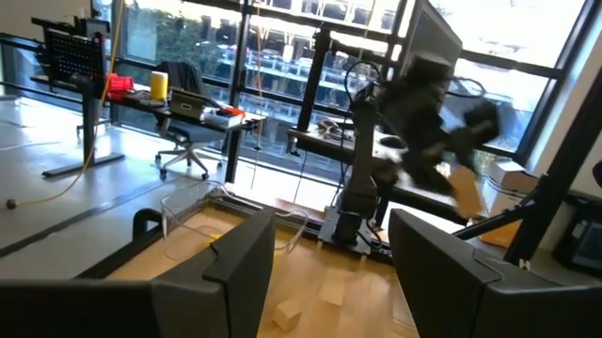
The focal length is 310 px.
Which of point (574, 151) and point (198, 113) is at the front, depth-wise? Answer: In this photo, of point (574, 151) and point (198, 113), the one closer to the camera is point (574, 151).
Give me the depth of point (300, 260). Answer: Point (300, 260) lies at roughly 67.1cm from the camera.
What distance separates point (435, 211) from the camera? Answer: Point (435, 211) sits 106.5cm from the camera.
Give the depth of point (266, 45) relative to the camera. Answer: The estimated depth of point (266, 45) from the camera is 344.6cm.
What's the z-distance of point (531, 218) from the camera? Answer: The z-distance from the camera to point (531, 218) is 61.9cm.
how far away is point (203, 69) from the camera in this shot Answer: The camera sees point (203, 69) at a depth of 365.6cm.
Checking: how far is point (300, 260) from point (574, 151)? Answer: From point (300, 260) to point (574, 151) it is 58.4cm.
